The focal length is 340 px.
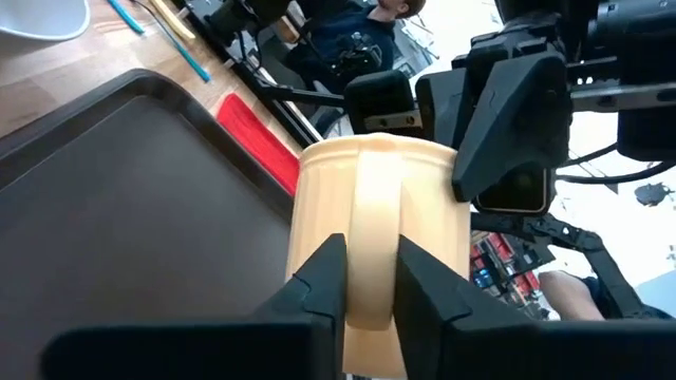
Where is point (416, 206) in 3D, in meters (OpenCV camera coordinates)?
(0.026, 0.005, 0.118)

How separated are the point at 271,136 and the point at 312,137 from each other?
6.57 inches

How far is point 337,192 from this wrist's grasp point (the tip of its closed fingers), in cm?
2.5

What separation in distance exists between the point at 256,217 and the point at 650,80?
0.39 m

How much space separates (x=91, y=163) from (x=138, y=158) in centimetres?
5.0

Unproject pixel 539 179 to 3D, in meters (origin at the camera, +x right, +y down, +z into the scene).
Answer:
(0.113, -0.007, 0.193)

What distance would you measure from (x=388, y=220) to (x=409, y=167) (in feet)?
0.11

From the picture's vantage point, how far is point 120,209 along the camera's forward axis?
0.28 metres

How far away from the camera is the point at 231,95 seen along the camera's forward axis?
58.1 cm

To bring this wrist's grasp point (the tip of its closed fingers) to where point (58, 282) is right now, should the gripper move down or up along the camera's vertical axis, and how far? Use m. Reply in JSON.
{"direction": "down", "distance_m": 0.037}

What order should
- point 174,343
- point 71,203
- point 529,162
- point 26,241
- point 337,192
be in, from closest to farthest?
point 174,343 → point 337,192 → point 529,162 → point 26,241 → point 71,203

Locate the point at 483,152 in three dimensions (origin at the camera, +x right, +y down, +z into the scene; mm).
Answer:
(59, -16, 140)

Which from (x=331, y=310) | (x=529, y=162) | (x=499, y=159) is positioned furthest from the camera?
(x=529, y=162)

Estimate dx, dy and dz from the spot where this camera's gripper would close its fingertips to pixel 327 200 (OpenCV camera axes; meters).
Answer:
(-0.015, -0.016, 0.014)

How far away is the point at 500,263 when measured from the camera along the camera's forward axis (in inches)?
159.64

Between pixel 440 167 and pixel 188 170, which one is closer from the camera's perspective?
pixel 440 167

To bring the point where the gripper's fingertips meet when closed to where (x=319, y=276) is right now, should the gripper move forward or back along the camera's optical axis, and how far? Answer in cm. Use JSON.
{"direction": "back", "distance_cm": 3.3}

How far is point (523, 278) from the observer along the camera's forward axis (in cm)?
386.3

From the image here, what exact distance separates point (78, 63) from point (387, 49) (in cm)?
176.4

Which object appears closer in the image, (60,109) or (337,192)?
(337,192)

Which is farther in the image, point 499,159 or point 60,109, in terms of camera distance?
point 60,109

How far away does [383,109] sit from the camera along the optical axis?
23.6 cm

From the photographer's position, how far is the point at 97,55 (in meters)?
0.36

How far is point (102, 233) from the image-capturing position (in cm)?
25.3

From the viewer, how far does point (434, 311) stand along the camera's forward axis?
6.7 cm

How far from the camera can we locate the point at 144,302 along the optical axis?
252 millimetres

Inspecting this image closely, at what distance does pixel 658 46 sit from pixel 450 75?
0.297 ft
